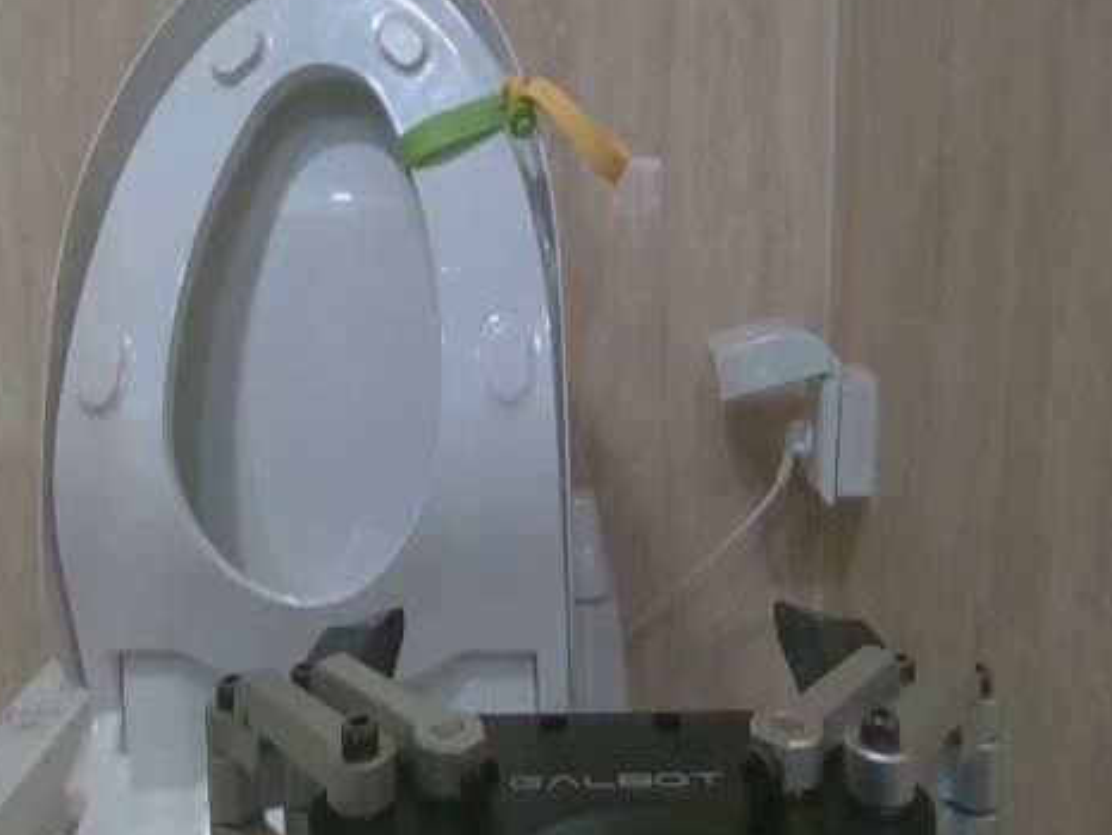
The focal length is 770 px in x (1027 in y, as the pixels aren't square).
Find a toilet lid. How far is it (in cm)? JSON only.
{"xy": [309, 335], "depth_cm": 61.4}
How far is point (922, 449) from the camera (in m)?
0.654
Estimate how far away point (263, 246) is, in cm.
61.4
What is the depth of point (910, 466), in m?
0.681
